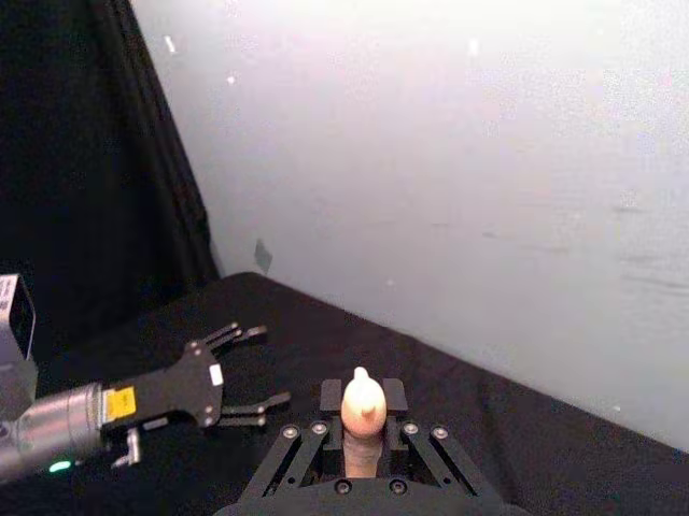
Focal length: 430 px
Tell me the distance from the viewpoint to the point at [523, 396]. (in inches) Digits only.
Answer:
18.0
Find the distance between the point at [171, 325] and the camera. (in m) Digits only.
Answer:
0.734
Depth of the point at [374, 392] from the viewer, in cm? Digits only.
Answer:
14.2
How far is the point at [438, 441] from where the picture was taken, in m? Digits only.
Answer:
0.131
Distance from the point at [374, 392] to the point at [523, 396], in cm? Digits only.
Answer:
38.2
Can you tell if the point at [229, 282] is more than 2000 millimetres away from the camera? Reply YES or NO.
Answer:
NO.
